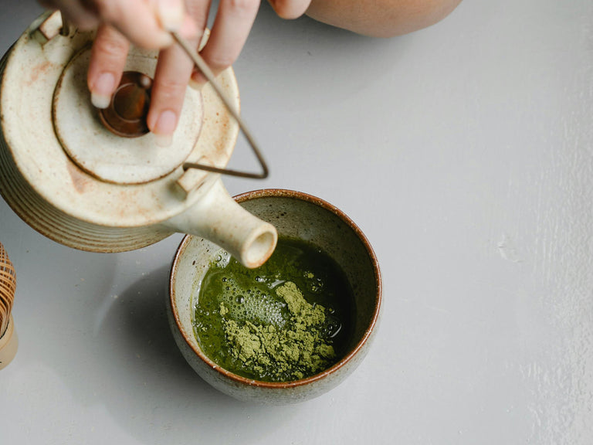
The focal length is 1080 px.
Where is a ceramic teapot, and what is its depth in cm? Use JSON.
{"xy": [104, 161], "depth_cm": 53.6}
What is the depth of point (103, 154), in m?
0.537
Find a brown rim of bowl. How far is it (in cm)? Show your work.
Location: (326, 371)
Edges: (228, 377), (339, 209)
Size in the image = sqrt((339 - 228)^2 + (377 - 209)^2) = 201 px
Real size ≈ 12.4 cm
Distance = focal length * real size / size in the image = 1080 * 12.4 / 201 = 66.6 cm
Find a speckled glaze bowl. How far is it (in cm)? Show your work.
Location: (292, 225)
Edges: (192, 367), (358, 227)
Size in the image = sqrt((358 - 192)^2 + (367 - 227)^2) = 217 px
Real size ≈ 13.5 cm
Distance = focal length * real size / size in the image = 1080 * 13.5 / 217 = 67.2 cm
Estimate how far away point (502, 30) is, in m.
0.812
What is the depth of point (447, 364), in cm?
71.8
